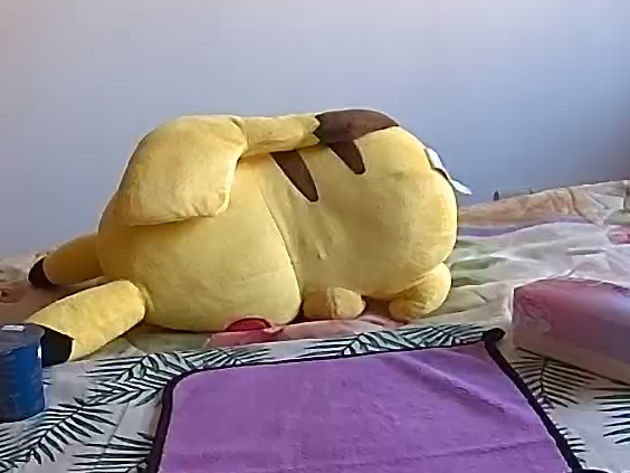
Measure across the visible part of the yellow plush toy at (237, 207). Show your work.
Actual size: about 21.3 cm
Endpoints: (227, 116), (250, 316)
Apparent size = sqrt((250 - 227)^2 + (316 - 116)^2) = 201 px
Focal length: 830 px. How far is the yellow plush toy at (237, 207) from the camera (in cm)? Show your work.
Distance from the camera = focal length * actual size / apparent size = 830 * 21.3 / 201 = 88.0 cm
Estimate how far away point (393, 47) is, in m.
1.808
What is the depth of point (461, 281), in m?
0.956
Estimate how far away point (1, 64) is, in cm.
180.0
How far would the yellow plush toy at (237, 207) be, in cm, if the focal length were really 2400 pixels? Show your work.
Distance from the camera = focal length * actual size / apparent size = 2400 * 21.3 / 201 = 254.3 cm
